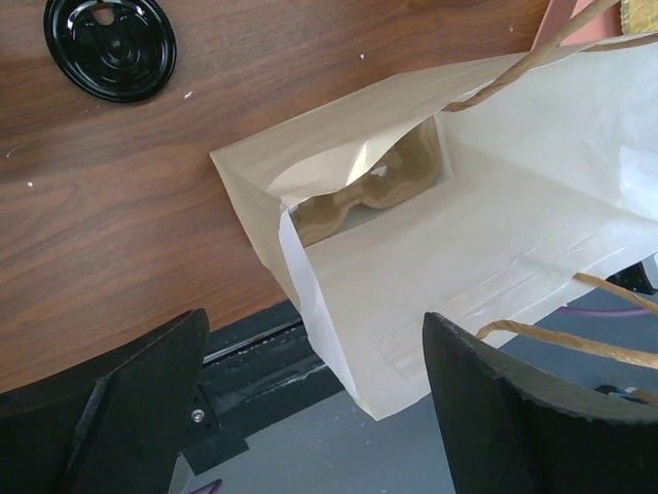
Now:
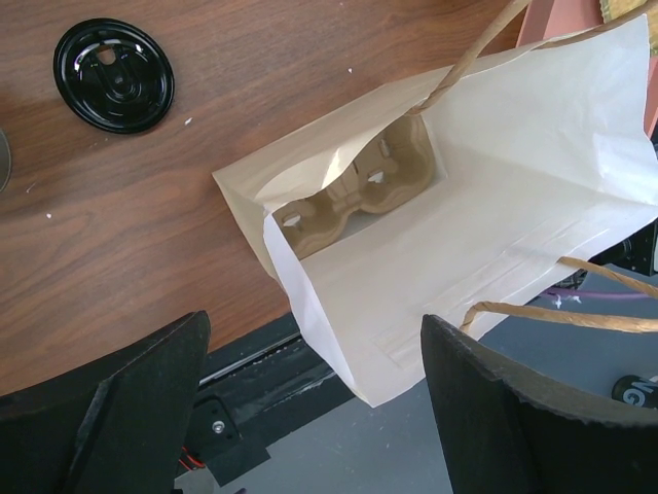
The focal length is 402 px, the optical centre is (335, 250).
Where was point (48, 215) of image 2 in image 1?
[29, 184]
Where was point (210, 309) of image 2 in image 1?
[197, 294]
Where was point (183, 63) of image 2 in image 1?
[187, 31]
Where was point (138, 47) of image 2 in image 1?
[139, 9]
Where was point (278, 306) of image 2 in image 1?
[267, 296]
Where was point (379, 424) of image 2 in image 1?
[361, 420]
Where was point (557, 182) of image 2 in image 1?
[573, 193]
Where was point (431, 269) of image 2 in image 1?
[436, 272]
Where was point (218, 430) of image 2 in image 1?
[197, 419]
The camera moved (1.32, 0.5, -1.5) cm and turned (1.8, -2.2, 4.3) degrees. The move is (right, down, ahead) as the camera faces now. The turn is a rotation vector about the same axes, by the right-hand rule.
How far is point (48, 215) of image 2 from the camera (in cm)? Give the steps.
In image 1: (29, 184)
Lens distortion: small
With the camera's turn undone = (29, 184) rotated by (-1.8, 2.2, -4.3) degrees = (50, 220)
Shift in y = 220 − 215 = 5 px, too small to triangulate
Depth ≈ 35.8 cm
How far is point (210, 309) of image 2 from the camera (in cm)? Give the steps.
In image 1: (197, 294)
Lens distortion: small
With the camera's turn undone = (197, 294) rotated by (-1.8, 2.2, -4.3) degrees = (218, 316)
Shift in x = 218 − 210 = 8 px, too small to triangulate
Depth ≈ 43.0 cm
